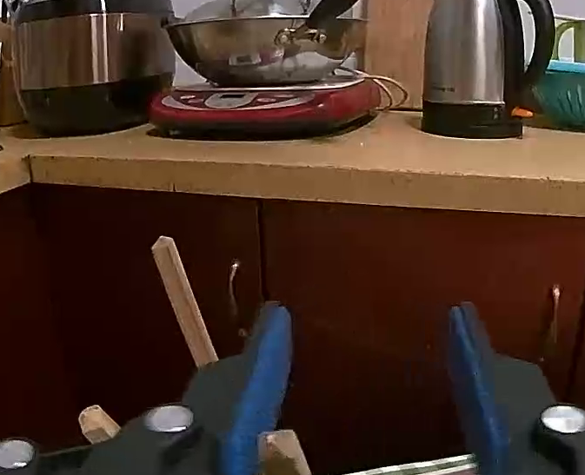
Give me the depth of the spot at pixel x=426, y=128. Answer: approx. 0.733 m
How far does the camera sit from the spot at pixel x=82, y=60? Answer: approx. 0.762 m
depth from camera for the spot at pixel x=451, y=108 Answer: approx. 0.686 m
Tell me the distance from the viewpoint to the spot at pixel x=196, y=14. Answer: approx. 0.742 m
